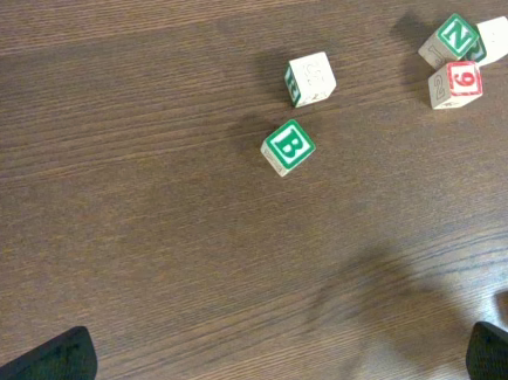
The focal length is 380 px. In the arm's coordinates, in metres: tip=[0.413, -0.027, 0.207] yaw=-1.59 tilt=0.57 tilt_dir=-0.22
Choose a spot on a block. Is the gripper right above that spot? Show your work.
Block: at (287, 147)
Where the gripper would land: (248, 280)
Gap right in the picture ≈ 0.027 m
Gap up in the picture ≈ 0.103 m
Picture right, in the arm's axes = (cos(yaw), sin(yaw)) = (cos(-1.59), sin(-1.59)) = (-0.019, -1.000)
Picture up, in the arm's axes = (-sin(yaw), cos(yaw)) = (1.000, -0.019)
Move = gap right × picture right + gap up × picture up = 0.027 × (-0.019, -1.000) + 0.103 × (1.000, -0.019) = (0.102, -0.029) m
Target = tip + move = (0.413, -0.027) + (0.102, -0.029) = (0.515, -0.056) m
Distance to move = √(0.102² + (-0.029)²) = 0.106 m
Lined up (within 0.02 m)? 0.106 ≥ 0.02, so no
